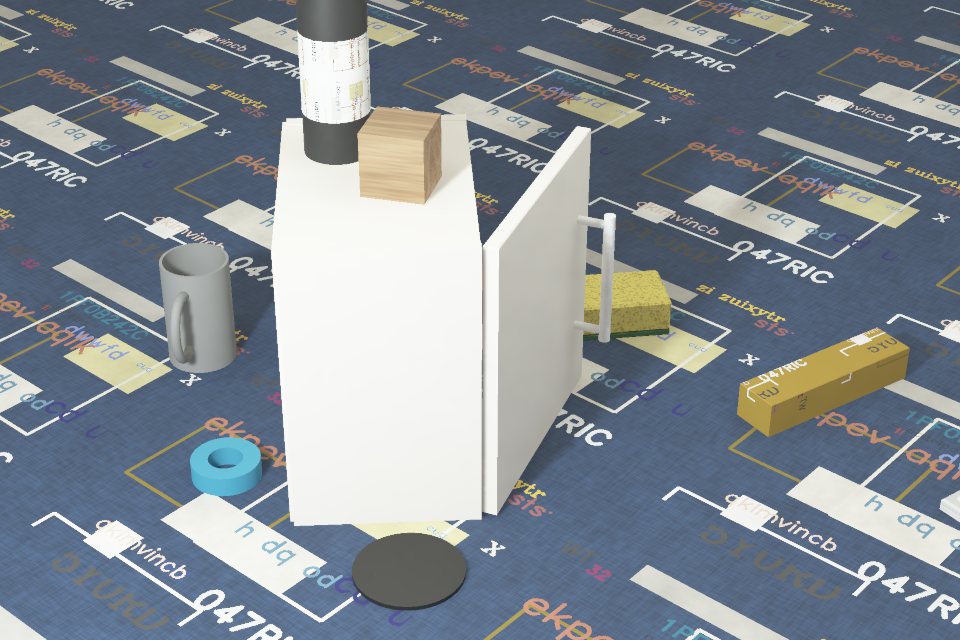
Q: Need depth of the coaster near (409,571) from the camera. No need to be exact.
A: 1.5 m
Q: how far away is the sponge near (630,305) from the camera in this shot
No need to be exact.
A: 1.8 m
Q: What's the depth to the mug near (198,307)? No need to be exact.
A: 1.7 m
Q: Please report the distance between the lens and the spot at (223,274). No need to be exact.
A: 1.7 m
